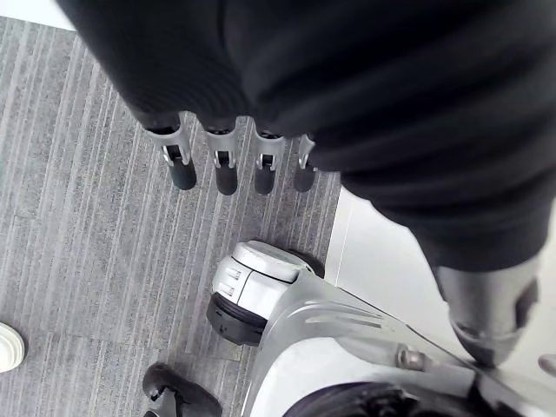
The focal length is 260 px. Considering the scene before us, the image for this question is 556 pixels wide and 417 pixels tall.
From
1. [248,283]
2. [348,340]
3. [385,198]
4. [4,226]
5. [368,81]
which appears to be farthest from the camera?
[4,226]

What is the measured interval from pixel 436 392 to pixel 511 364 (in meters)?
0.184

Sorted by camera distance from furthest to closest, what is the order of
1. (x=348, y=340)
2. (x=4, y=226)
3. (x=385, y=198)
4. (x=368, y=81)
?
(x=4, y=226) → (x=348, y=340) → (x=385, y=198) → (x=368, y=81)

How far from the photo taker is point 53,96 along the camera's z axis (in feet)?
1.696

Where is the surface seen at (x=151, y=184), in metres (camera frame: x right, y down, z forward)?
(-0.284, -0.067, 0.551)

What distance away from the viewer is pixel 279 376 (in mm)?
85

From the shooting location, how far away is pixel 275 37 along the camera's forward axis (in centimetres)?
4.4

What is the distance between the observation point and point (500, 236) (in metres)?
0.064

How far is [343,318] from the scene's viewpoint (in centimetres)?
10.3

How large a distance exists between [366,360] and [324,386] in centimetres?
1.5

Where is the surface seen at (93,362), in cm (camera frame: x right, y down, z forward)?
(-40.0, 30.2, 54.0)

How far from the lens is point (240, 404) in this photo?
589mm

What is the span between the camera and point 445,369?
8.2 centimetres

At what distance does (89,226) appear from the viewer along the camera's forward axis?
1.748 ft

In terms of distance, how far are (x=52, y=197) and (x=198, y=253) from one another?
303 mm

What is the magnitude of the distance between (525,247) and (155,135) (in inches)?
5.21

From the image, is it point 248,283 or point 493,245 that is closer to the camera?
point 493,245

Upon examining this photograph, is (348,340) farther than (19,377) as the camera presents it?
No

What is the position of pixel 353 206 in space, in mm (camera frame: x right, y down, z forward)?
(143, -22, 569)

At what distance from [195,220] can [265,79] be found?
0.550m

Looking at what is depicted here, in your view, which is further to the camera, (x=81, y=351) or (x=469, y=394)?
(x=81, y=351)

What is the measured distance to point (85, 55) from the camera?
52.4cm

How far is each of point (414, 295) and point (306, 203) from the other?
34.2cm
